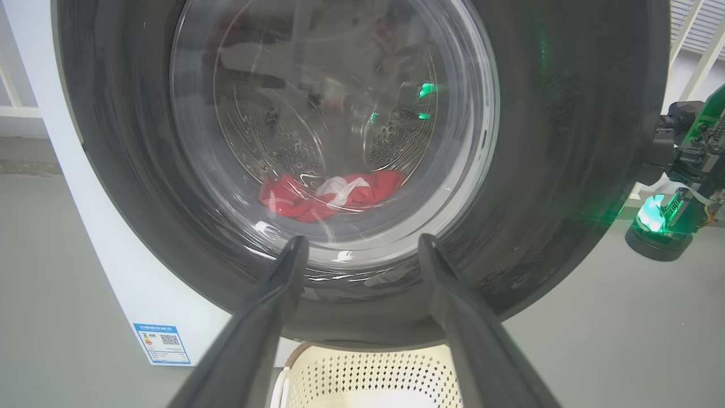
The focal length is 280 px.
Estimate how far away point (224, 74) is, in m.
0.305
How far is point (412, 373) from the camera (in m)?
0.502
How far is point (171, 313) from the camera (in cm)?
41.8
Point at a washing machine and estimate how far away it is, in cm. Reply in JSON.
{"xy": [242, 111], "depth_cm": 34.2}
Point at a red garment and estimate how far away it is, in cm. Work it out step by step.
Position in the image: (288, 199)
Edges: (259, 199), (390, 194)
Apparent size = √((390 - 259)² + (199 - 194)²) = 131 px
True size ≈ 18.5 cm
Distance = focal length · true size / apparent size = 280 · 18.5 / 131 = 39.5 cm
